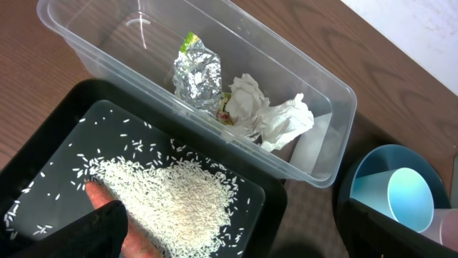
- the light-blue cup at pixel (403, 183) vs the black tray at pixel (61, 132) gripper proximity: black tray
- planar gripper move to the foil wrapper at pixel (197, 61) (millimetres): 40 left / 21 up
- the foil wrapper at pixel (197, 61) forward separation from the gripper tips along the tool axis (millimetres): 221
